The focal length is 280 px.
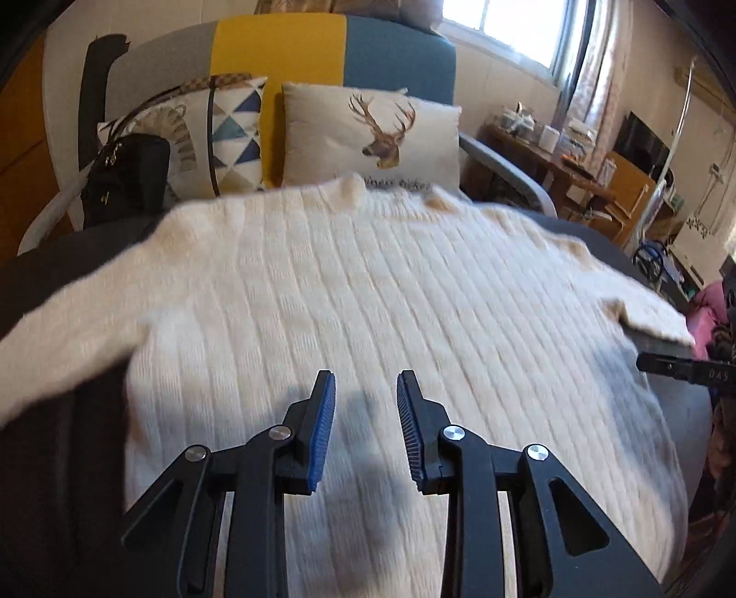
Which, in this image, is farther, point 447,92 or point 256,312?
point 447,92

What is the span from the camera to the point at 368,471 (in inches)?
4.49

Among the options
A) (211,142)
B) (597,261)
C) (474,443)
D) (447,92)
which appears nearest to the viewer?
(474,443)

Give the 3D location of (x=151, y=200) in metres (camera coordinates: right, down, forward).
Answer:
(-0.465, -0.234, 0.460)

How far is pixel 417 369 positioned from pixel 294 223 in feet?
0.52

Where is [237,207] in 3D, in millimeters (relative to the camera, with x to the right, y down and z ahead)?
(-113, -89, 225)

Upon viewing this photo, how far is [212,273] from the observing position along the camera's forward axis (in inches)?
7.03

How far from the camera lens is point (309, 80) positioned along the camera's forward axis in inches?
22.20

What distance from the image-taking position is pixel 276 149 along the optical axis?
2.164 feet

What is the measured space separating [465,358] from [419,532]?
10.6 cm

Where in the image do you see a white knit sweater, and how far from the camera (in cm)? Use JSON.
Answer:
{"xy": [368, 285], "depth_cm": 19.6}

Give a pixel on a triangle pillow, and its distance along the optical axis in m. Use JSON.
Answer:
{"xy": [230, 138], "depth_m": 0.515}

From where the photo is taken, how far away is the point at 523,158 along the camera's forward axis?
107.0 cm

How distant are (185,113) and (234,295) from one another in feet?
2.02

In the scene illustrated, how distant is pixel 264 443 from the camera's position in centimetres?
7.3

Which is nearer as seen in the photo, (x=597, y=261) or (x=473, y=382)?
(x=473, y=382)

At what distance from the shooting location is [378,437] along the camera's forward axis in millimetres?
126

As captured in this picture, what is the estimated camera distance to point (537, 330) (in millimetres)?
193

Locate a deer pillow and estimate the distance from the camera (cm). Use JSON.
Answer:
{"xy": [373, 134], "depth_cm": 59.6}

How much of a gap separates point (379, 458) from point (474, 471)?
0.07 m
